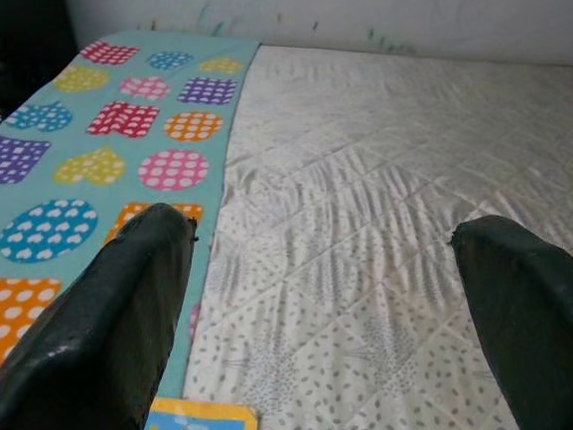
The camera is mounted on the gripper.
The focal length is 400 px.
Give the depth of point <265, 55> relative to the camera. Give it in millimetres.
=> 1198 mm
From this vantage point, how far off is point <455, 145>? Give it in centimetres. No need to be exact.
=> 86 cm
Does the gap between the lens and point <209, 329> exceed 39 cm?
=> Yep
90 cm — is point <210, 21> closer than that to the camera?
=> Nope
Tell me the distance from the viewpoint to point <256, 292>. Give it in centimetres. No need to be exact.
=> 54 cm
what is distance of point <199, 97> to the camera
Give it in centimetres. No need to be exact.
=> 95 cm
